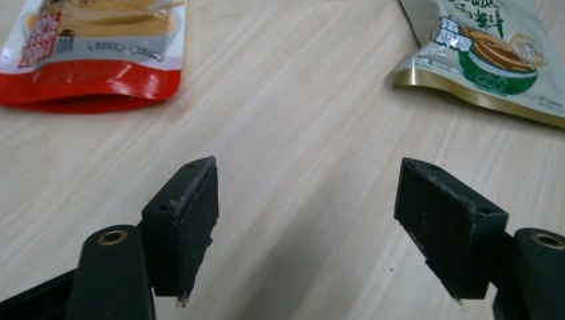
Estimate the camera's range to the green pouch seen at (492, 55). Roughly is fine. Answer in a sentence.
The photo places the green pouch seen at (492, 55) at a depth of 0.17 m.
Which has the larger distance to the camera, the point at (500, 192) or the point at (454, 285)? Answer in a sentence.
Ranking the point at (500, 192) and the point at (454, 285) by depth, the farther comes out as the point at (500, 192).
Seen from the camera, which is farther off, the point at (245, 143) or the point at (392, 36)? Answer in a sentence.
Comparing the point at (245, 143) with the point at (392, 36), the object at greater depth is the point at (392, 36).
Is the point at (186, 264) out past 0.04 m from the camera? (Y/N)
Y
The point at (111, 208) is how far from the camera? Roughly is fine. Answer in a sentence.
The z-distance from the camera to the point at (111, 208) is 0.13 m.
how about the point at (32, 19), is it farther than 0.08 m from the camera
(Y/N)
Y
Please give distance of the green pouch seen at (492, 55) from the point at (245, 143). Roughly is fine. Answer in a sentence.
Measured in 3D, the distance from the green pouch seen at (492, 55) to the point at (245, 143) is 0.16 m.
